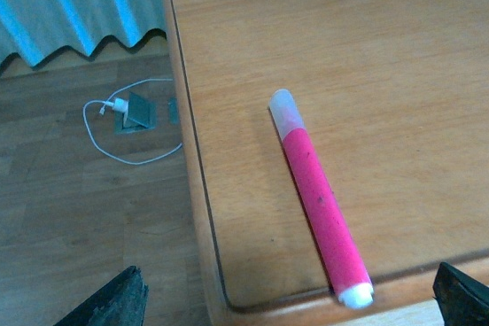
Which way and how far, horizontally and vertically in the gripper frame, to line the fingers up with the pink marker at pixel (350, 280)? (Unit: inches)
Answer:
right by 1.2, then down by 1.2
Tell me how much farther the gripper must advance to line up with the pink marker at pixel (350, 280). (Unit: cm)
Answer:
3.3
